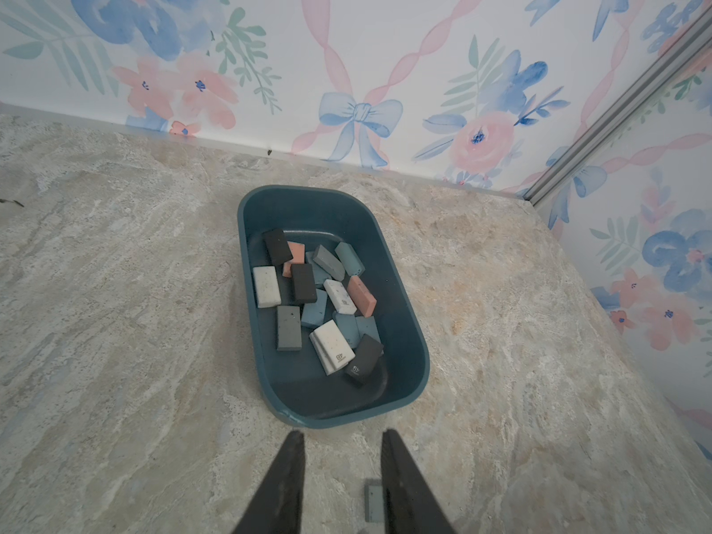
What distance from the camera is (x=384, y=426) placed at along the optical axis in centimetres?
30.6

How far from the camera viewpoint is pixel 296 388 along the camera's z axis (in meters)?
0.288

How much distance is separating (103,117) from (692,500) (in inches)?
36.35

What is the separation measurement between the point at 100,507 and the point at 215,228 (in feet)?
0.833

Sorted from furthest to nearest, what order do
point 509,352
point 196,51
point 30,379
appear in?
point 509,352 → point 196,51 → point 30,379

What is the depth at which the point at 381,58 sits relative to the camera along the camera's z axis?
441 millimetres

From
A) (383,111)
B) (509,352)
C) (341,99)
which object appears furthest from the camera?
(383,111)

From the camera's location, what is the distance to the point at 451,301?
444 millimetres

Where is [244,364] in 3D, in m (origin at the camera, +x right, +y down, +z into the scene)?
(-0.108, 0.089, 0.285)

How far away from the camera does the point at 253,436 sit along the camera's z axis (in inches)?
10.10

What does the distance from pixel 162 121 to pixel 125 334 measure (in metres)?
0.306

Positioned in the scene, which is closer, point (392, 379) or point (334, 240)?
point (392, 379)

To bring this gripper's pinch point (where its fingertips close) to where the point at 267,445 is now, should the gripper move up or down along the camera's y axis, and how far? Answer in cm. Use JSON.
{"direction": "down", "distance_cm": 9.4}

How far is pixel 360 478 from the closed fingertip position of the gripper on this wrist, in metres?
0.220

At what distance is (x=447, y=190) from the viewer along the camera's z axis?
61.4 cm

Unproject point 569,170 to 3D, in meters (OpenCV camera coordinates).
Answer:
(0.480, -0.204, 0.698)

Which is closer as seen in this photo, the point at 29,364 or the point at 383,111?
the point at 29,364

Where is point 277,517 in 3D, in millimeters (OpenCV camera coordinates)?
(-16, 49, 61)

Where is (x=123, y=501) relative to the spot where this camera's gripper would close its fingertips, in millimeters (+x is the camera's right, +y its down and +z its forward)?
(-163, 105, 110)

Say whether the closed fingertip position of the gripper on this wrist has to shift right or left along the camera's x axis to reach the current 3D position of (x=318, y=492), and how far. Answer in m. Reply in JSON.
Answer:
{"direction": "left", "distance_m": 0.029}

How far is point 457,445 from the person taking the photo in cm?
32.7

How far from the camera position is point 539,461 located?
35.6cm

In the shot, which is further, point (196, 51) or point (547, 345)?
point (547, 345)

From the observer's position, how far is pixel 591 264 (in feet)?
2.195

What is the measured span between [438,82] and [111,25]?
1.447 ft

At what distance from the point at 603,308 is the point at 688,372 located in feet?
0.502

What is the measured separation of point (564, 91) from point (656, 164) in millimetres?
217
